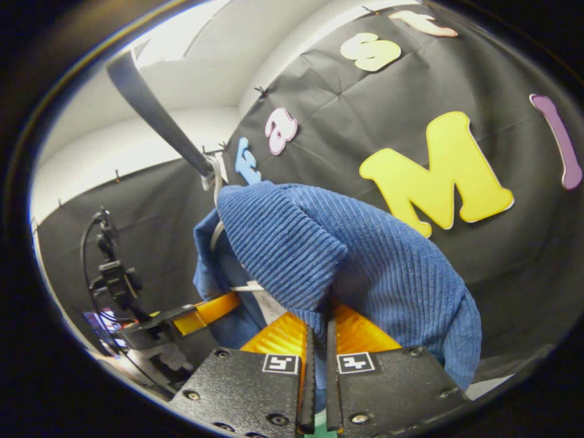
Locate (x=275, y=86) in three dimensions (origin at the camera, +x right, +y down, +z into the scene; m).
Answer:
(-0.109, -0.722, 0.741)

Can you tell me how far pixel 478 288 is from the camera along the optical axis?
29.5 cm

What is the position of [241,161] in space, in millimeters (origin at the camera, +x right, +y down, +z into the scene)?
(-278, -345, 988)

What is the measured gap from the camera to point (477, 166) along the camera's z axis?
269mm

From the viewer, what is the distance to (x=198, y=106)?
5.652ft

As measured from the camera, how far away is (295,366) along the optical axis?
2.35 inches

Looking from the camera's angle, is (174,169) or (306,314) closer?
(306,314)

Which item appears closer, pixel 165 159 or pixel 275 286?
pixel 275 286

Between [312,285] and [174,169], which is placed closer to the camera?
[312,285]

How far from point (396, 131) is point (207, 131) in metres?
1.972

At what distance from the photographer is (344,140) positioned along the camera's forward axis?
537 mm

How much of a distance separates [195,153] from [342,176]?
18.42 inches

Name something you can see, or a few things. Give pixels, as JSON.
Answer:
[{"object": "shirt", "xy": [354, 261]}]

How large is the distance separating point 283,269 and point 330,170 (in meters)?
0.536

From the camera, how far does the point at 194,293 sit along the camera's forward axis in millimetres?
1135

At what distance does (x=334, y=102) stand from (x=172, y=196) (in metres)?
1.138

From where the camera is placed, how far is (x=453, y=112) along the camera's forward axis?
0.905 ft

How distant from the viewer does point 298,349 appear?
0.079 meters
